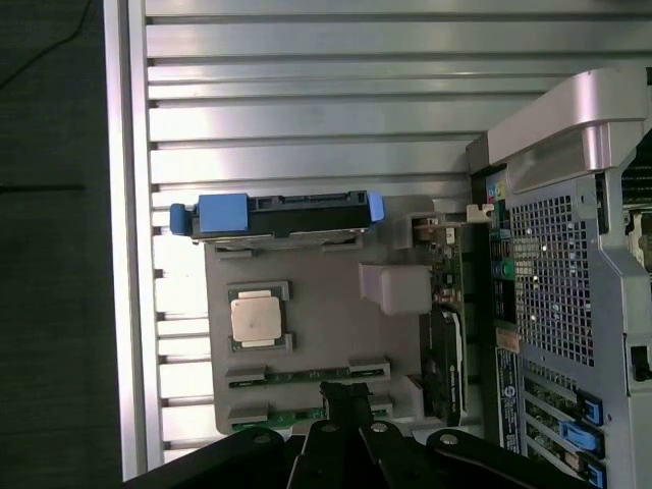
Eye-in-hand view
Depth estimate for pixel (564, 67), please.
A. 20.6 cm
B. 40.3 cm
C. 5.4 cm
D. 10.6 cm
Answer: B
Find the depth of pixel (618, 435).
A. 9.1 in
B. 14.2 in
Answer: A
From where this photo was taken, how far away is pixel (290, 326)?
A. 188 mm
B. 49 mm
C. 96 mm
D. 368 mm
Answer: D
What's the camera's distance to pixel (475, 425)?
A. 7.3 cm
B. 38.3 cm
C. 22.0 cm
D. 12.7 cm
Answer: B
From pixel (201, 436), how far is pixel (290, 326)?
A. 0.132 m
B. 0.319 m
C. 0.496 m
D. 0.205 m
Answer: A
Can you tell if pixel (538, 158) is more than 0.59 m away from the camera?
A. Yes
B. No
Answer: B
